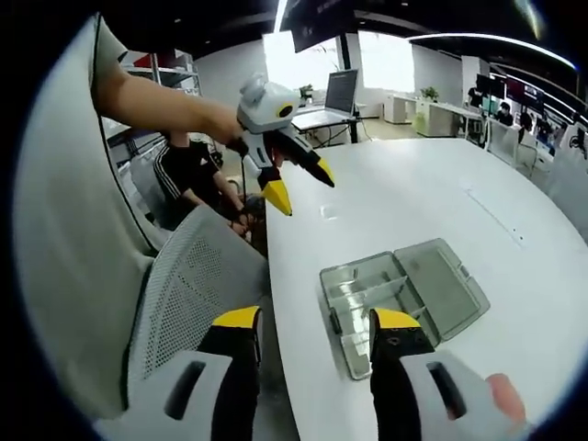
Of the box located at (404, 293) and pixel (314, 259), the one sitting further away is pixel (314, 259).
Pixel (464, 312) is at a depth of 19.3 centimetres.
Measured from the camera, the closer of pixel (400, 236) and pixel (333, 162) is pixel (400, 236).
